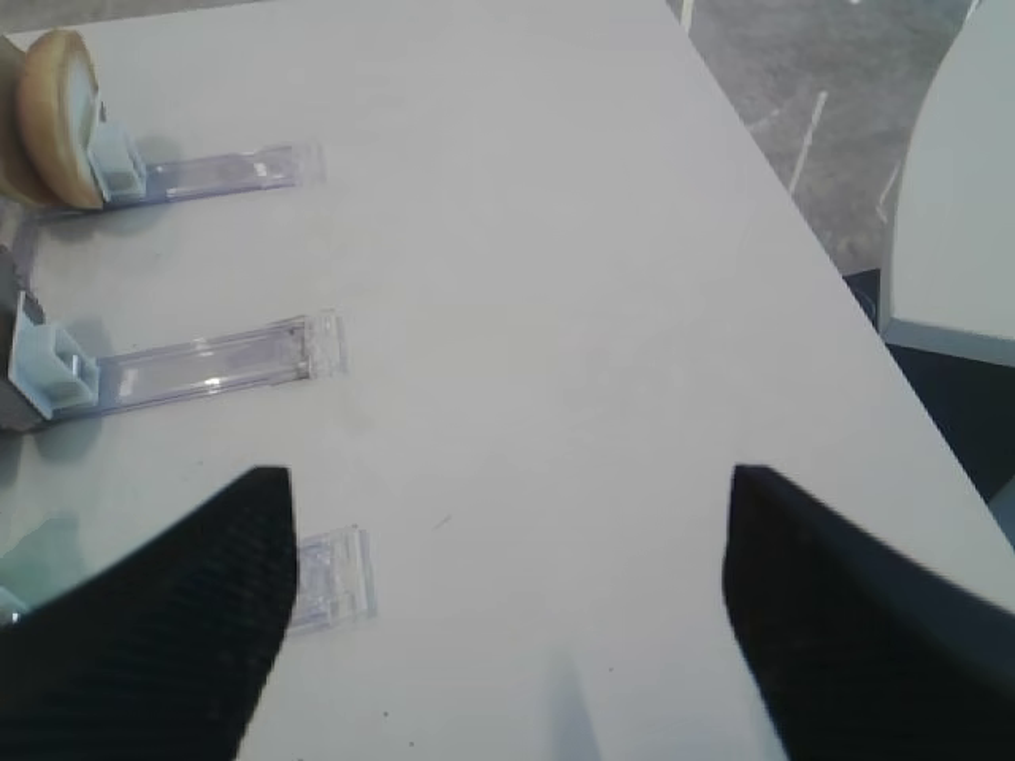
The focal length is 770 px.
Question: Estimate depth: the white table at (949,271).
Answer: 499 mm

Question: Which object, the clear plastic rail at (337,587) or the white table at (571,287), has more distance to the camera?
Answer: the white table

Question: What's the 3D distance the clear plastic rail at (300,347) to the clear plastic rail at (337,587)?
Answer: 132 mm

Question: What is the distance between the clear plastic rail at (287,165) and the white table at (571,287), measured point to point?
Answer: 203 mm

